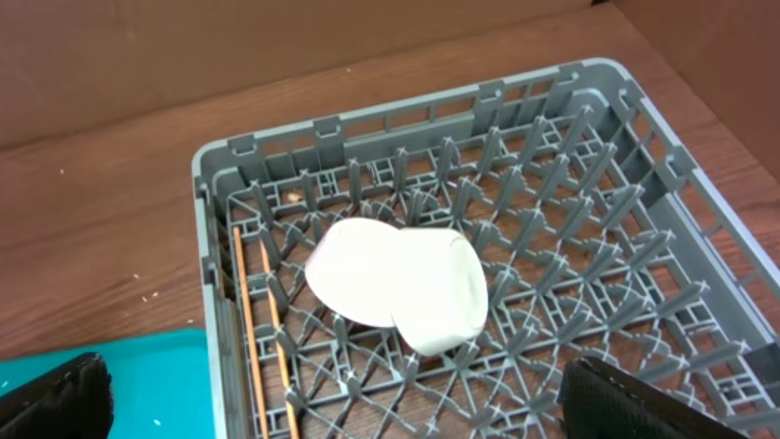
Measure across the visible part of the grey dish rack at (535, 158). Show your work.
Real span ≈ 49.4 cm
Edge pixels: (203, 273), (770, 259)
Apparent span = sqrt((770 - 203)^2 + (273 - 259)^2) = 567 px
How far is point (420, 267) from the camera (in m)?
0.40
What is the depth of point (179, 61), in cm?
62.7
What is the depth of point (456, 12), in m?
0.67
